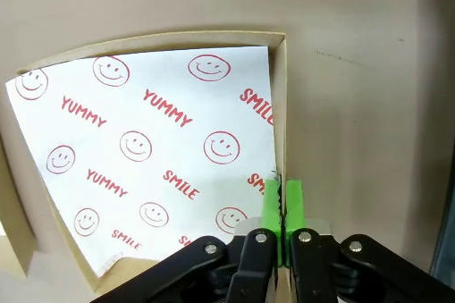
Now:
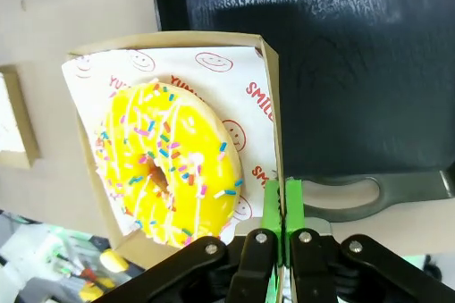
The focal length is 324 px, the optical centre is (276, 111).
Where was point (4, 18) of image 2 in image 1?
out of view
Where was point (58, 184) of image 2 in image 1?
[77, 294]
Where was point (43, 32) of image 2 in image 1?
out of view
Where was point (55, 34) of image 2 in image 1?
[95, 2]
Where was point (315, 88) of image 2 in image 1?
out of view
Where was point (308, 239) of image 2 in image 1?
on the gripper
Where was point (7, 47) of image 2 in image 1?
out of view
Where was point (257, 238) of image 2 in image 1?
on the gripper
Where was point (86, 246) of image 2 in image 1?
out of view
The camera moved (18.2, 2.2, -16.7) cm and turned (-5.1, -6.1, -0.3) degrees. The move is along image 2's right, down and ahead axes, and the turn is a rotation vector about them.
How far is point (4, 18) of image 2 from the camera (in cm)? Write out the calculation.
In image 1: out of view, so can't triangulate
Depth ≈ 31.2 cm
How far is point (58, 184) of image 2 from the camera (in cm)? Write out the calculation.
In image 1: (77, 294)
Lens distortion: too large to triangulate
Depth ≈ 39.9 cm
